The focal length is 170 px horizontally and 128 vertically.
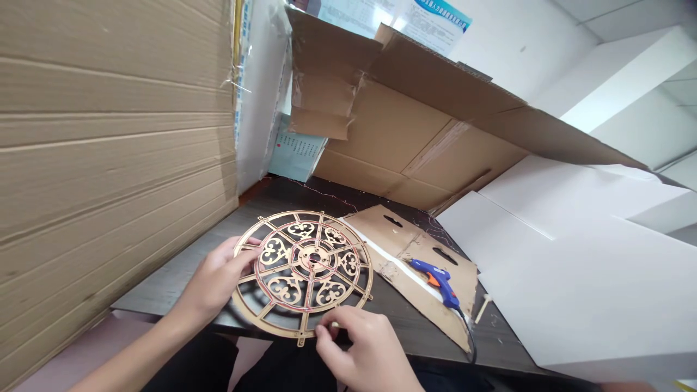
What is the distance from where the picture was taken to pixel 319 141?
1.783 feet

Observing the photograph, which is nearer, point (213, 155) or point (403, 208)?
point (213, 155)

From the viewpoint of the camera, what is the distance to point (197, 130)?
8.91 inches

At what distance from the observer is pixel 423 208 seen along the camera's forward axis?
2.725 feet

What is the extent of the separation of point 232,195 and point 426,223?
27.31 inches

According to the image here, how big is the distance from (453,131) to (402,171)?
225 millimetres

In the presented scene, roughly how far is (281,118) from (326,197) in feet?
1.109

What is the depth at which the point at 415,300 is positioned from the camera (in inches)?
13.84

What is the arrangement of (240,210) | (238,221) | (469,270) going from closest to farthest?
(238,221) → (240,210) → (469,270)

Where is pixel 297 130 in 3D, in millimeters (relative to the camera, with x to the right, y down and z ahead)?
(-142, -259, 507)

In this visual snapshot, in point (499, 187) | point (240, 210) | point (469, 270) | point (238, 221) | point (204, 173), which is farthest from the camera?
point (499, 187)

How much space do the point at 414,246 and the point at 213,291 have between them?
1.607 ft

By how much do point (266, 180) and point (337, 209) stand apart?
28.1 centimetres

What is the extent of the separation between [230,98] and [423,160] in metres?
0.591

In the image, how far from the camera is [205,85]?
0.685ft

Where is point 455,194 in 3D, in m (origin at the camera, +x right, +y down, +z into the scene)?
(0.466, -0.014, 0.741)

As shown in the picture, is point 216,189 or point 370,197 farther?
point 370,197

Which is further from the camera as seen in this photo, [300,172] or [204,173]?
[300,172]

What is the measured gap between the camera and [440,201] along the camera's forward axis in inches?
30.94

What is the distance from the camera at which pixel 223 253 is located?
9.34 inches

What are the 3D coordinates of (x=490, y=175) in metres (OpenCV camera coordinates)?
(0.552, -0.109, 0.663)

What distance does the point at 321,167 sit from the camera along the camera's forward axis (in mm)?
696

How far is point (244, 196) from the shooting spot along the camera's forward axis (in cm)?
47.1
